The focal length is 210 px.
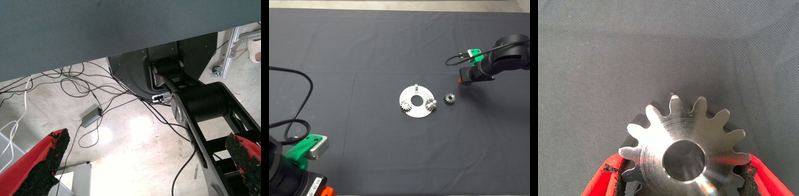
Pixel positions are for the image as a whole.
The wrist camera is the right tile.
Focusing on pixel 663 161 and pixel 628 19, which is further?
pixel 628 19

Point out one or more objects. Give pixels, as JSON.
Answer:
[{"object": "larger gear", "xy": [684, 159]}]

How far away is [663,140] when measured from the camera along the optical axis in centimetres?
7.5

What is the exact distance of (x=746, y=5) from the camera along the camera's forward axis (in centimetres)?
12.8

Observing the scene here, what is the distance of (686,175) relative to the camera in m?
0.078

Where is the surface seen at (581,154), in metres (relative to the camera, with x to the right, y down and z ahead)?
(-0.052, 0.034, 0.122)

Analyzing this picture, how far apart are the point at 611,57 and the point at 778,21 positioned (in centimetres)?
10.3

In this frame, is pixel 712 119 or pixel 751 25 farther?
pixel 751 25

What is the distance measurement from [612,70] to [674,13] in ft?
0.163

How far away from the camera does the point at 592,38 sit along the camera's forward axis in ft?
0.396

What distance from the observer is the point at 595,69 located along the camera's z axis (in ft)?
0.395

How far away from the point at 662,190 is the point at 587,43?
3.58 inches

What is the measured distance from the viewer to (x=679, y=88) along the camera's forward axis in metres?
0.126

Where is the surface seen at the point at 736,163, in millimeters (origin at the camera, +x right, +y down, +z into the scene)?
(25, 24, 77)

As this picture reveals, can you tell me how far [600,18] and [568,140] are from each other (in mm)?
74

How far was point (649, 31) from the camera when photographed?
0.406 feet

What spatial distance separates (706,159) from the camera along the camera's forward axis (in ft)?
0.250
